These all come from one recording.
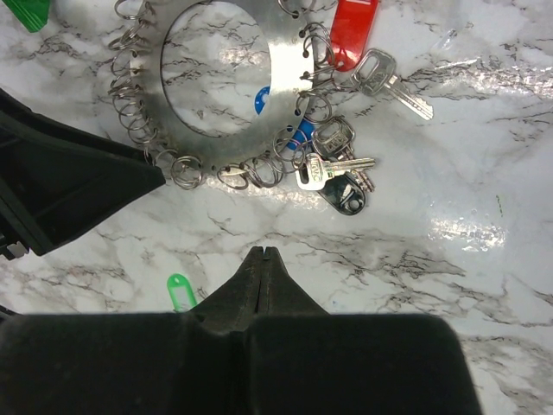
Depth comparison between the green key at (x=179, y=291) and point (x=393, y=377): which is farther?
The green key at (x=179, y=291).
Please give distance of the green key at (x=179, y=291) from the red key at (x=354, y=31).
24.5 centimetres.
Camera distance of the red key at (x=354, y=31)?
19.3 centimetres.
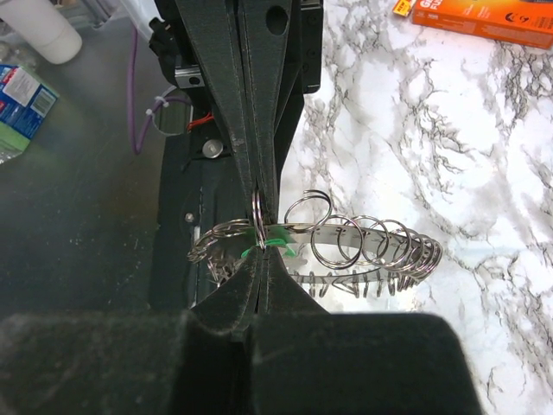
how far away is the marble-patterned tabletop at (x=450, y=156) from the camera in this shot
39.5 centimetres.
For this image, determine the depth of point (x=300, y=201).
40.4 centimetres.
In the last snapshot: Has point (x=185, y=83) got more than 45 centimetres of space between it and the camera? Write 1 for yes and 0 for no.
0
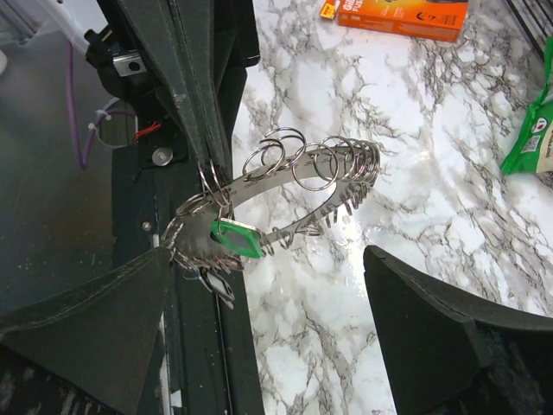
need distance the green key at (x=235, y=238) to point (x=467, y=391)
11.9 centimetres.
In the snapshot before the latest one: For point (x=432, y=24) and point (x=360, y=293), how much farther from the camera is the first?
10.9 centimetres.
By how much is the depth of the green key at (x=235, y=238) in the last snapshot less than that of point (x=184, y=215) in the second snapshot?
27.2 centimetres.
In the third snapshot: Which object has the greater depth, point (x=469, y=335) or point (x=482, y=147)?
Point (x=482, y=147).
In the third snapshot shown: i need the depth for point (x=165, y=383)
36.4 centimetres.
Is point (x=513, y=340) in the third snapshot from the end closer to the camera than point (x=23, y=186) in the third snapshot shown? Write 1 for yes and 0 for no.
1
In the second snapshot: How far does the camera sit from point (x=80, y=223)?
47.6 centimetres.
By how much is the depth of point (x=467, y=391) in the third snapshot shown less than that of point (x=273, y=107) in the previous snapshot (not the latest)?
6.5 centimetres.
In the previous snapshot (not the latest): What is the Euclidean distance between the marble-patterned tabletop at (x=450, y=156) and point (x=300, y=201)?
18.4 centimetres.
